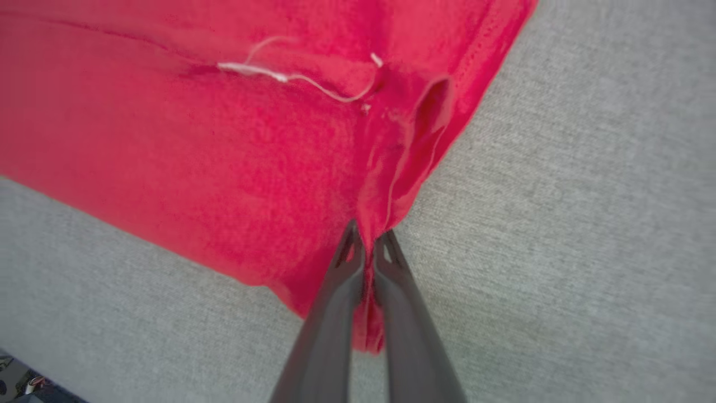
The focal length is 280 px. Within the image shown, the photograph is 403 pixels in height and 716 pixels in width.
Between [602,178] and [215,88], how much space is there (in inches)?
5.93

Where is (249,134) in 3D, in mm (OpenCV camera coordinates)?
(-41, -26, 107)

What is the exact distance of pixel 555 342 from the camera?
0.103 m

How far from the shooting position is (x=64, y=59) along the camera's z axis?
11.4 cm

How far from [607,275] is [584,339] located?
0.085 feet

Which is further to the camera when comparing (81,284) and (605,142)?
(81,284)

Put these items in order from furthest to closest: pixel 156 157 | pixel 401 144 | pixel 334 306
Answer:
pixel 156 157 > pixel 401 144 > pixel 334 306

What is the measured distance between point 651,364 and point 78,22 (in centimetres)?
27.3

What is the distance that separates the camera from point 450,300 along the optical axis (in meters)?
0.106

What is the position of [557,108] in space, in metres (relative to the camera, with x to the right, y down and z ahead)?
(0.075, -0.034, 0.099)

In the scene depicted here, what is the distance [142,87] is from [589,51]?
0.175 metres

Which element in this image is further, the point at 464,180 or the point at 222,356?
the point at 222,356

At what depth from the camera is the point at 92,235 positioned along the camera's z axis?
127 millimetres

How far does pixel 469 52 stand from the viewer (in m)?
0.096

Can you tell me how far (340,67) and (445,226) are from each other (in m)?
0.070

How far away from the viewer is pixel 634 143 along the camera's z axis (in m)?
0.097

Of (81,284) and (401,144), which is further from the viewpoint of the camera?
(81,284)

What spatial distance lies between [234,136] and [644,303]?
17.0 cm

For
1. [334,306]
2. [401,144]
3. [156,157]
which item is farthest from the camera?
[156,157]

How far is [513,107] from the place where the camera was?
0.101 meters

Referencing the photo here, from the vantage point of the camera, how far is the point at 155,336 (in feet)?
0.422

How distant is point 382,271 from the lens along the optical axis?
0.079m

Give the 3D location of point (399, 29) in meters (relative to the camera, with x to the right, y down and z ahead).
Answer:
(0.016, -0.060, 0.096)
